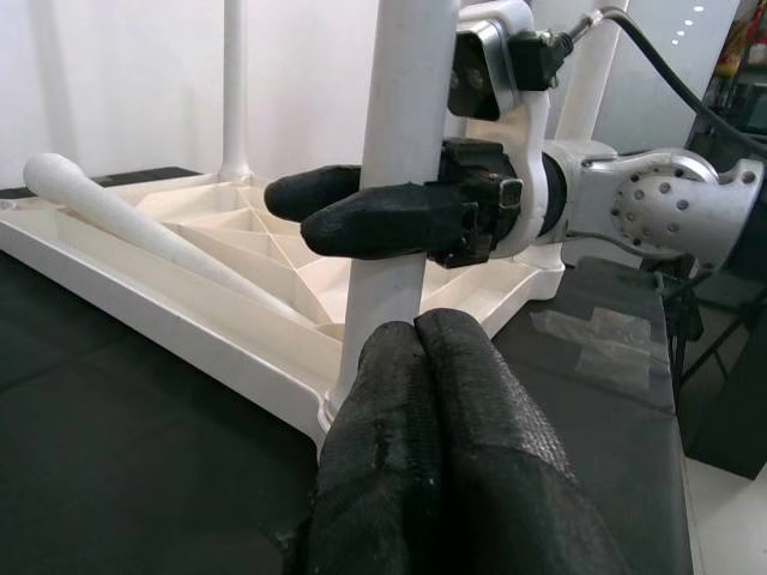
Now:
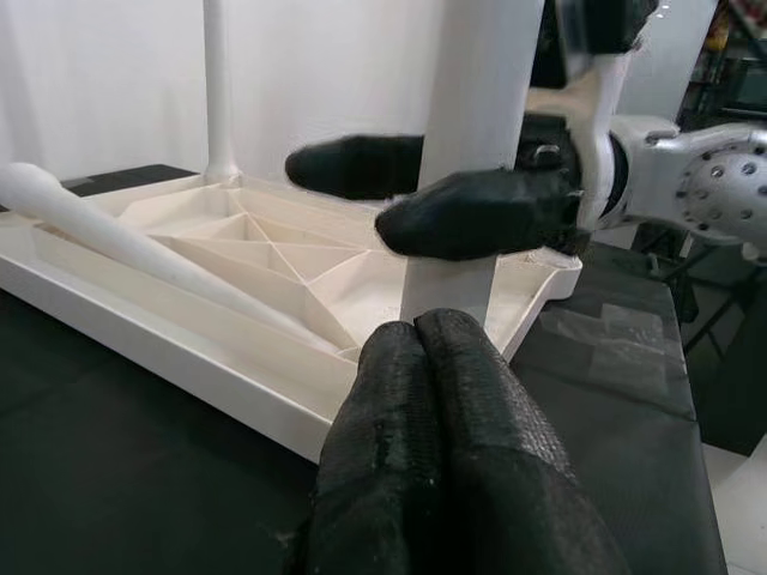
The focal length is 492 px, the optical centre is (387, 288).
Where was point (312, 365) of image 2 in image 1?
[308, 342]
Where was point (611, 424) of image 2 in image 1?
[591, 414]
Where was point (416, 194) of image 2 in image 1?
moved
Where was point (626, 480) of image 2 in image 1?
[599, 463]
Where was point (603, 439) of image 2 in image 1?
[582, 426]
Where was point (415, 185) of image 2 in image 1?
moved
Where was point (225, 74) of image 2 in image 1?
[243, 81]
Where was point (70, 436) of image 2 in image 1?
[84, 398]
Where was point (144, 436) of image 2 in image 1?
[151, 401]
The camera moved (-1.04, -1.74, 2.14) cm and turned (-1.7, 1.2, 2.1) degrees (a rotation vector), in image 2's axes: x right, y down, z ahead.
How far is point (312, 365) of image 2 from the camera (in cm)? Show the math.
In image 1: (308, 342)
Lens distortion: small
Without the rotation = (308, 342) rotated by (1.7, -1.2, -2.1) degrees = (299, 330)
Shift in y = 330 - 365 = -35 px
Pixels from centre = 330 - 288 = 42 px
Depth = (focal length * move down - pixels from centre * move ahead) / shift = (492 * (-1.74) - 42 * 2.14) / (-35) = (-856.08 - 89.88) / (-35) = -945.96 / (-35) = 27.0 cm
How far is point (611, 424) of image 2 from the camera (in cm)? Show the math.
In image 1: (591, 414)
Lens distortion: small
Without the rotation = (591, 414) rotated by (1.7, -1.2, -2.1) degrees = (582, 390)
Shift in y = 390 - 424 = -34 px
Pixels from centre = 390 - 288 = 102 px
Depth = (focal length * move down - pixels from centre * move ahead) / shift = (492 * (-1.74) - 102 * 2.14) / (-34) = (-856.08 - 218.28) / (-34) = -1074.36 / (-34) = 31.6 cm
